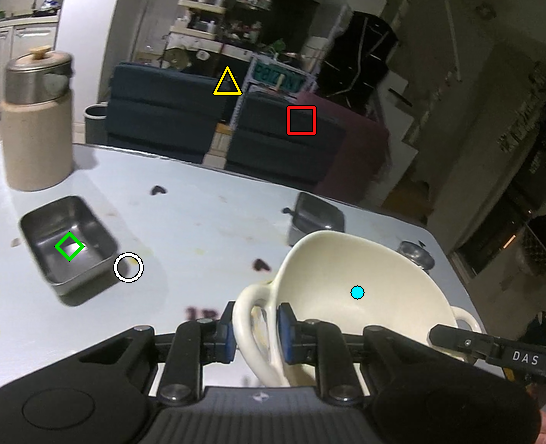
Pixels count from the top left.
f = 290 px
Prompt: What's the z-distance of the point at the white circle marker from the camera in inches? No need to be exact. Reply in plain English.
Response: Seen from the camera, the point at the white circle marker lies at a depth of 14 inches.

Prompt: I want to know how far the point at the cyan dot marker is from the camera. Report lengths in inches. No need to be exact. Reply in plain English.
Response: The camera is separated from the point at the cyan dot marker by 8 inches.

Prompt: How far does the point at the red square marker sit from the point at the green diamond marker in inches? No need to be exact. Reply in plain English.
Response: The vector from the point at the green diamond marker to the point at the red square marker has a length of 31 inches.

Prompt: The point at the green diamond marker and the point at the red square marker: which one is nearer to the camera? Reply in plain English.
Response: Out of the point at the green diamond marker and the point at the red square marker, closest to the camera is the point at the green diamond marker.

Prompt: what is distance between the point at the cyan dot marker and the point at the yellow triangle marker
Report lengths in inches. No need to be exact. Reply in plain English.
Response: The segment joining the point at the cyan dot marker and the point at the yellow triangle marker has a length of 77 inches.

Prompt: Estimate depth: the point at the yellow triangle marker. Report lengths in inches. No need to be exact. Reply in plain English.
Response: The scene depth at the point at the yellow triangle marker is 72 inches.

